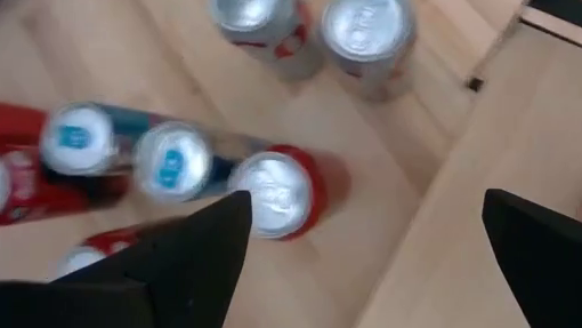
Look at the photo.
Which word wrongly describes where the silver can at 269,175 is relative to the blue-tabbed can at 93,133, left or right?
left
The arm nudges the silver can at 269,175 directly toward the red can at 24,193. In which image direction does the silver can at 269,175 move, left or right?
left
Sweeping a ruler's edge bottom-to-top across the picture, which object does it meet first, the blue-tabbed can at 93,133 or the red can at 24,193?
the red can
